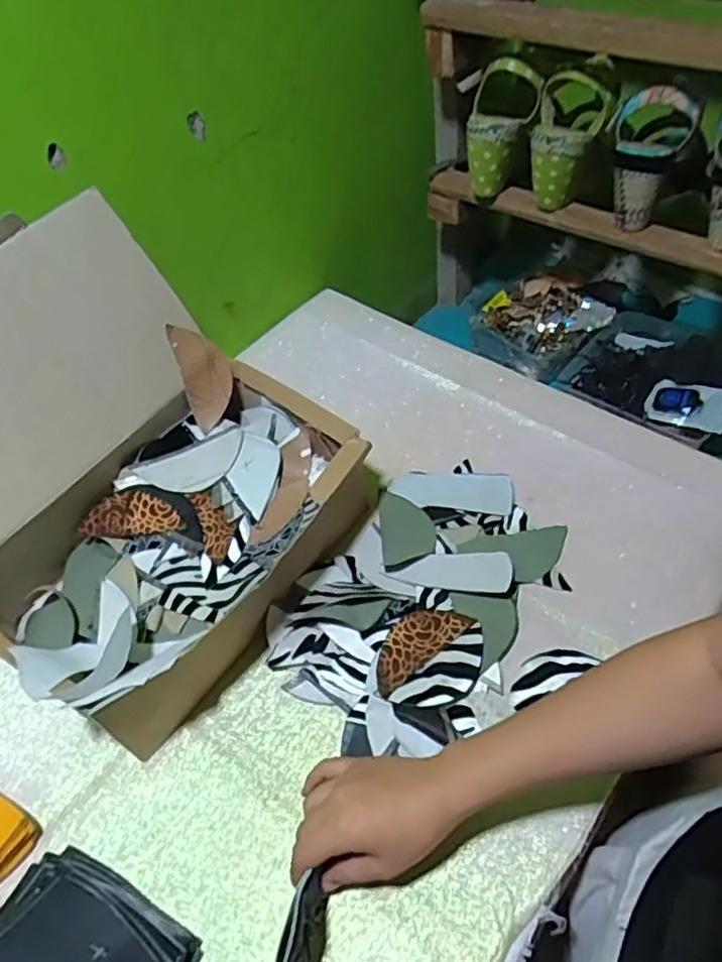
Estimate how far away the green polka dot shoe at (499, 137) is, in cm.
77.7
